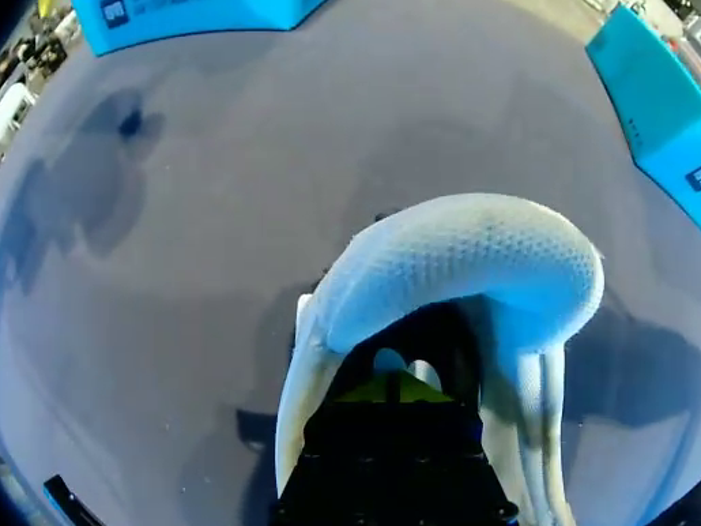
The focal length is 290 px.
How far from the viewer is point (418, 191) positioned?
0.536ft

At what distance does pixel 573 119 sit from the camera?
0.200m

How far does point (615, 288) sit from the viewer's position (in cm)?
15.5

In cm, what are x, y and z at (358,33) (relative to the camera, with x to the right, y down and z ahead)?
(-0.2, -21.4, 20.5)

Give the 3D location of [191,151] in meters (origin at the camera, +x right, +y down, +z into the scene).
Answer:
(-0.111, -0.074, 0.164)

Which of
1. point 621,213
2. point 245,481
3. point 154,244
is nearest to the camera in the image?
point 245,481

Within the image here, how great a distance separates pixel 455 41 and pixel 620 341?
0.320 m

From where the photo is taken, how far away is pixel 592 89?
0.227 meters

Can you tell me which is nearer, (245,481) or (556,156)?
(245,481)

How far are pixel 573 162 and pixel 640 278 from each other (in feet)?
0.418

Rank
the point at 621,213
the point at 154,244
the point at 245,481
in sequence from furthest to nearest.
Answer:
the point at 621,213
the point at 154,244
the point at 245,481

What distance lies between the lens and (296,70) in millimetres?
187

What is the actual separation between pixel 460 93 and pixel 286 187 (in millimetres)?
157

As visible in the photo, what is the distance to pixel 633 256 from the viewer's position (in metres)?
0.164

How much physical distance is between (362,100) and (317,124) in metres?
0.039

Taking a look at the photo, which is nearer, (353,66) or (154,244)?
(154,244)

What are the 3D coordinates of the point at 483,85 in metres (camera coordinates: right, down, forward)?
(0.110, -0.158, 0.196)

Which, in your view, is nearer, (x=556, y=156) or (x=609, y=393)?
(x=609, y=393)

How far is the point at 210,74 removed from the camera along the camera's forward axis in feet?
0.606

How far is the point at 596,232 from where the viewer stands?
166 millimetres

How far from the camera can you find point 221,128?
0.555 ft

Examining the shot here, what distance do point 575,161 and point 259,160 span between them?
0.833ft

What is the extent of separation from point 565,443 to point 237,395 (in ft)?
0.694
